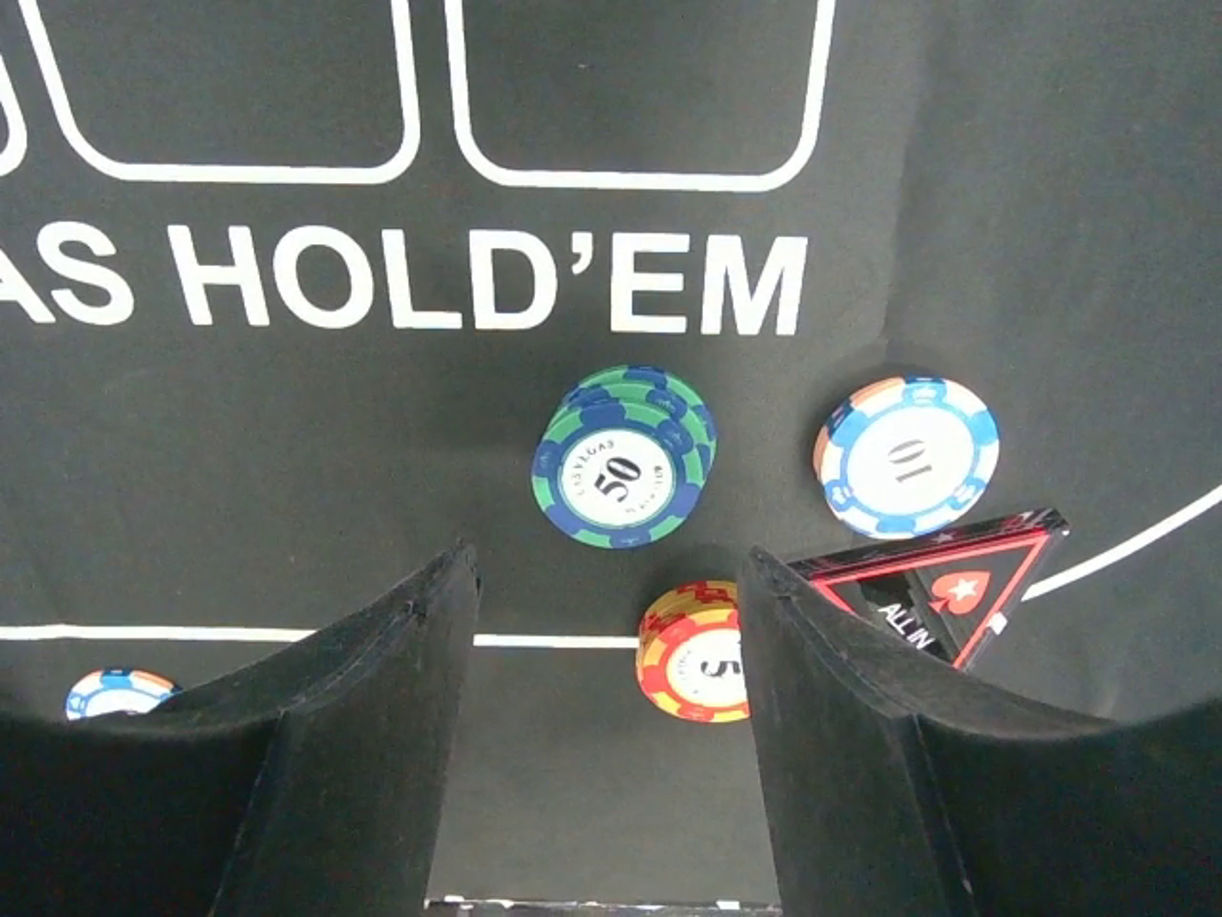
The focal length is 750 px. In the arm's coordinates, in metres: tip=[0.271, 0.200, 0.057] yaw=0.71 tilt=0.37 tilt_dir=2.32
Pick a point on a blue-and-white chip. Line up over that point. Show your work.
Blue-and-white chip: pixel (905, 453)
Spot straight below the gripper: (608, 485)
Gap right in the image ≈ 0.068 m
Gap up in the image ≈ 0.010 m
Image right, in the arm's axes = (cos(yaw), sin(yaw)) = (cos(0.71), sin(0.71)) = (0.758, 0.652)
Image up, in the arm's axes = (-sin(yaw), cos(yaw)) = (-0.652, 0.758)
Move = gap right × image right + gap up × image up = 0.068 × (0.758, 0.652) + 0.010 × (-0.652, 0.758) = (0.045, 0.052) m
New position = tip + move = (0.271, 0.200) + (0.045, 0.052) = (0.316, 0.252) m
Distance to move = √(0.045² + 0.052²) = 0.069 m
Lined up before the move (within 0.02 m)? 0.069 ≥ 0.02, so no
